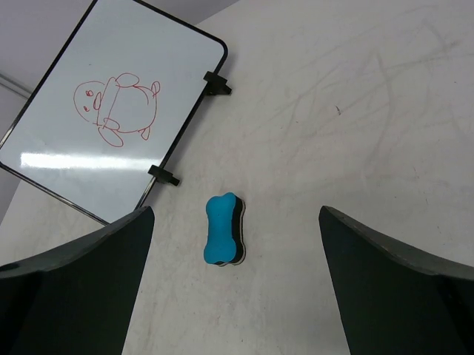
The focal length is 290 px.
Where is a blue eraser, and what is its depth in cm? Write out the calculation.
Pixel: (224, 249)
Endpoints: (224, 194), (224, 265)
Span in the image = 265 - 194 = 71 px
Real span ≈ 7.3 cm
Depth = focal length × real span / span in the image = 290 × 7.3 / 71 = 29.8 cm
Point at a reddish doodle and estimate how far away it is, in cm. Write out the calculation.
Pixel: (121, 106)
Endpoints: (84, 119), (157, 101)
Span in the image = √((157 - 84)² + (119 - 101)²) = 75 px
Real span ≈ 10.5 cm
Depth = focal length × real span / span in the image = 290 × 10.5 / 75 = 40.6 cm
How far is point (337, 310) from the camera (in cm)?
22.5
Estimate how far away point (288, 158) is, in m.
0.315
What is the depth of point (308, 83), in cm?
34.9
